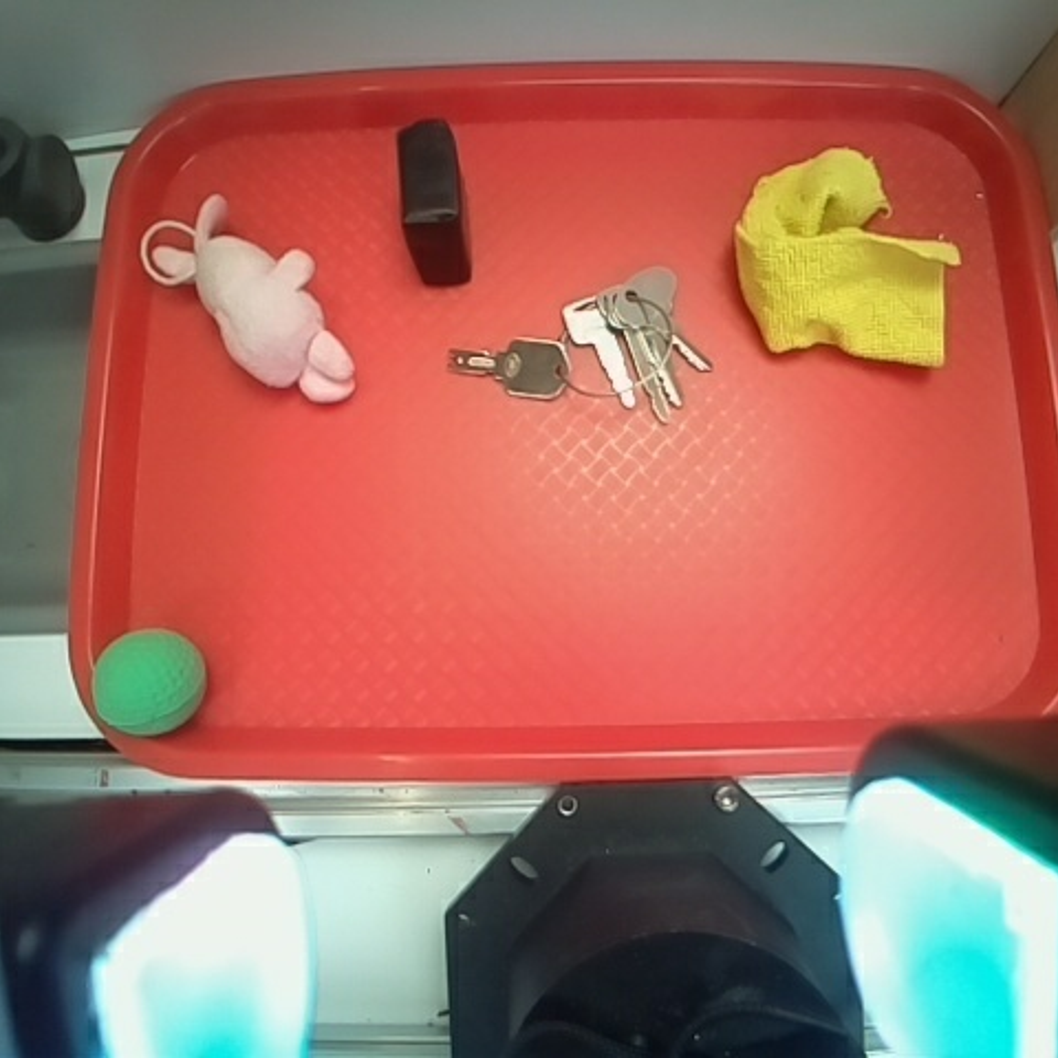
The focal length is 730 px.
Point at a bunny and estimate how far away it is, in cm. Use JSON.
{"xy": [276, 336], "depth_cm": 26.8}
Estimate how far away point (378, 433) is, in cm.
29.4
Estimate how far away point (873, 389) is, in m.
0.298
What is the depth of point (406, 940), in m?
0.274
